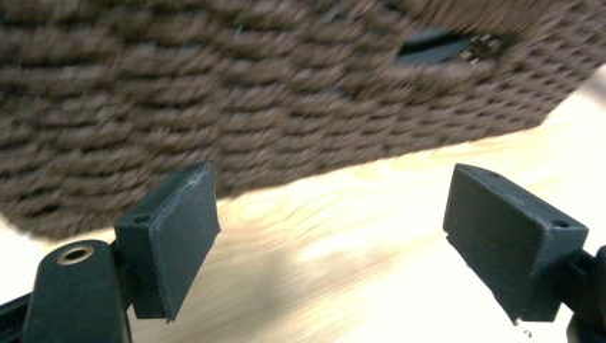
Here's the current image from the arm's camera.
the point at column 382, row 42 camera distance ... 127 millimeters
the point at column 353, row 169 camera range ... 194 millimeters
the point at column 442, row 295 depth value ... 152 millimeters
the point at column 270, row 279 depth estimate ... 139 millimeters
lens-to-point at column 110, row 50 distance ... 85 millimeters
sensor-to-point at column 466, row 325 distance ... 145 millimeters
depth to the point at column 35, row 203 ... 110 millimeters
